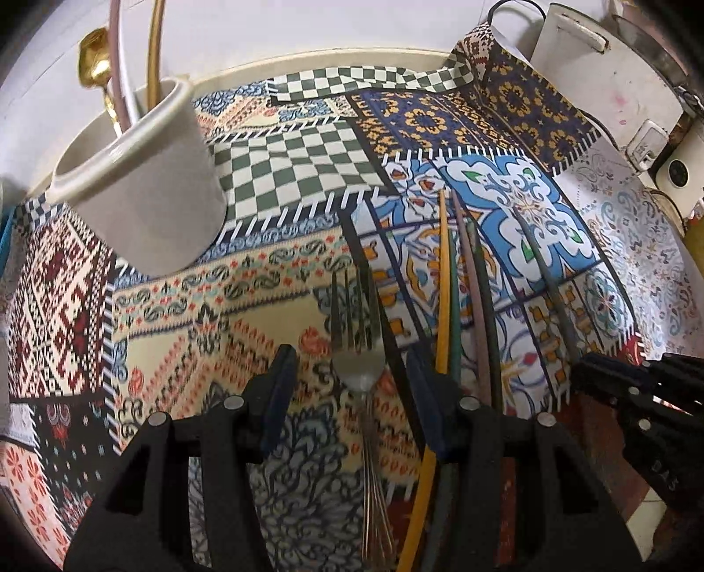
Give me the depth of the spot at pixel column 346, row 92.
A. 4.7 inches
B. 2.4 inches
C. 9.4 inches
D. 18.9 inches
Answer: C
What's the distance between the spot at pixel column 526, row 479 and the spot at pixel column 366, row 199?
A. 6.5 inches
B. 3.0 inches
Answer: A
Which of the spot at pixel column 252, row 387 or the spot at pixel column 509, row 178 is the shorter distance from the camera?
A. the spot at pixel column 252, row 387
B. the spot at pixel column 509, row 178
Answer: A
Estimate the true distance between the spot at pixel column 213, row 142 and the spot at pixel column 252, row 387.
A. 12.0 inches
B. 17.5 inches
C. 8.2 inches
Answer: C
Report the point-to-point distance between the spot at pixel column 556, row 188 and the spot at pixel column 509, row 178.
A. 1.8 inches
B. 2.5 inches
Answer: B
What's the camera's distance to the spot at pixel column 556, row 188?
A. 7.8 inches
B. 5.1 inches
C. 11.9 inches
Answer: A
